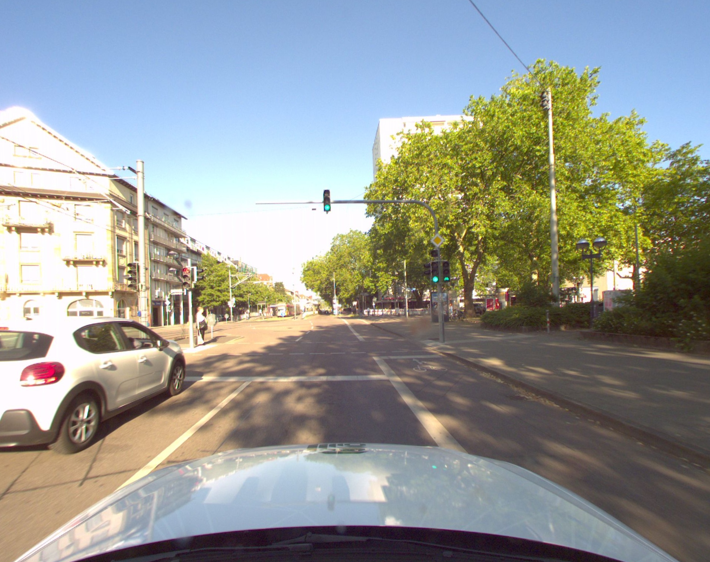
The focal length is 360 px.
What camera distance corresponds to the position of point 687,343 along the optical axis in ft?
29.6

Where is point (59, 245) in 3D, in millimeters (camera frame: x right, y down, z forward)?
(-33669, -3915, 39057)

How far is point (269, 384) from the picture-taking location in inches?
285

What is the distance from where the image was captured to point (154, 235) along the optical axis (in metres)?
53.0

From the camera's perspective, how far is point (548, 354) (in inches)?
383

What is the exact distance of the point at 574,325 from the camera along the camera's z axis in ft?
53.4

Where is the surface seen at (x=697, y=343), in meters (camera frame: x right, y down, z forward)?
(7.84, 1.46, 8.81)

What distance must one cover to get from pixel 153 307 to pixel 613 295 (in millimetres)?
62874

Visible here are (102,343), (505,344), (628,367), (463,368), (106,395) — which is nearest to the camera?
(106,395)

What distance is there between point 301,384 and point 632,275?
384 inches

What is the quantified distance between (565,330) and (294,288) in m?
42.8

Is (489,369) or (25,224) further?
(25,224)

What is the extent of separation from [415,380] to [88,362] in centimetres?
577

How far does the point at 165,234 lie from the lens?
191 feet

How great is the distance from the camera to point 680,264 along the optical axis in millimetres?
9236

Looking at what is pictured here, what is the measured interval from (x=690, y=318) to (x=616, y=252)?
83.2ft

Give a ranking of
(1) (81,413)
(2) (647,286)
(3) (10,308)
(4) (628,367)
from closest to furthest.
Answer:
(1) (81,413) < (4) (628,367) < (2) (647,286) < (3) (10,308)

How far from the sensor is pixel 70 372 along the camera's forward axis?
11.8ft

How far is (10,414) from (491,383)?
731cm

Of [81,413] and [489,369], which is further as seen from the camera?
[489,369]

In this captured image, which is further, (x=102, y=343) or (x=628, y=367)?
(x=628, y=367)

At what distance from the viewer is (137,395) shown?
481cm

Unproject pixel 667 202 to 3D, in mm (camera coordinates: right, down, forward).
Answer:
(33800, -8285, 42618)
